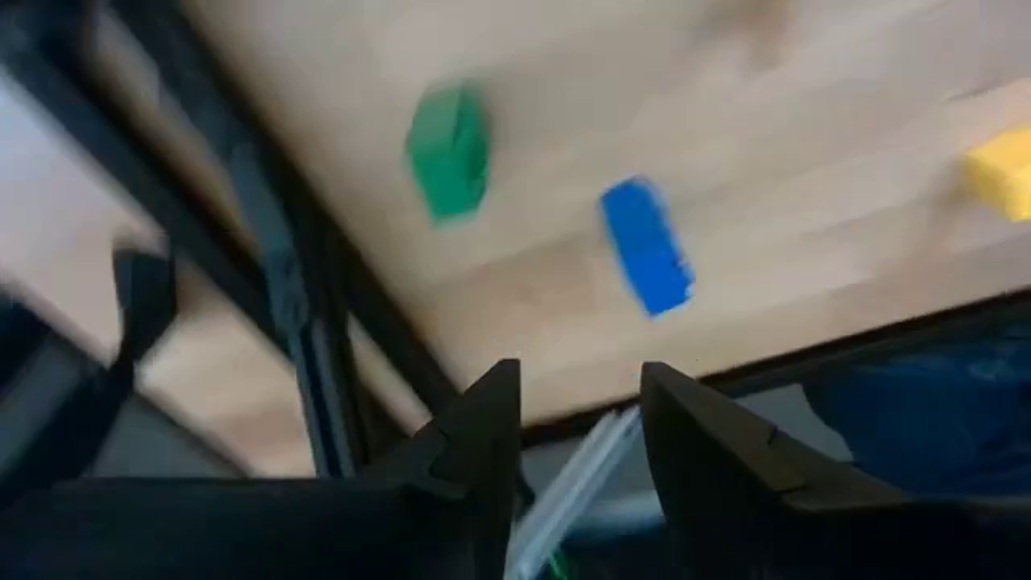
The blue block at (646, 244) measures 2.5 centimeters across.
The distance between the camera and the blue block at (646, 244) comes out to 22.2 centimeters.
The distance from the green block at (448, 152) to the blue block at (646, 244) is 9.2 centimeters.
